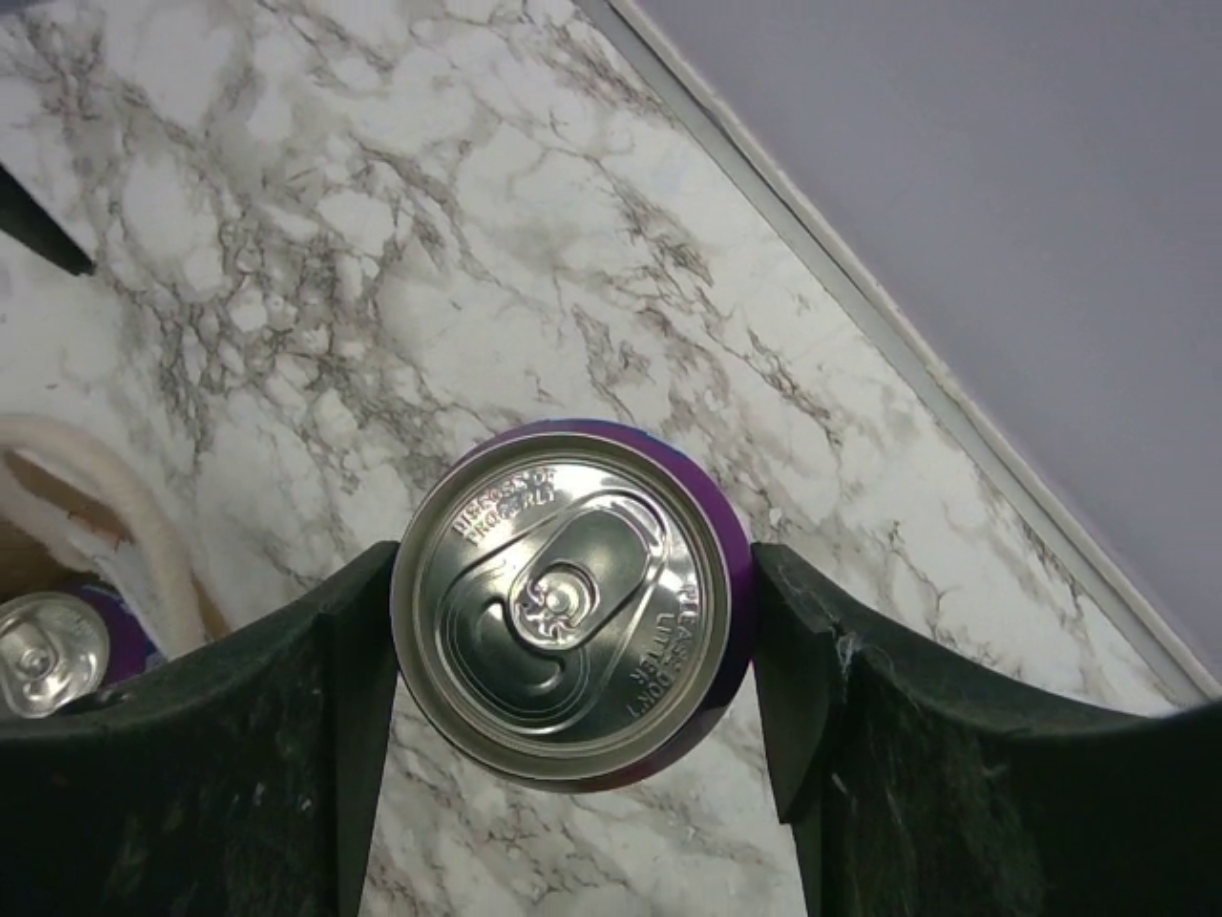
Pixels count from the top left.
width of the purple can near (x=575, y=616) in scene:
5.8 cm.
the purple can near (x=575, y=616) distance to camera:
11.7 cm.
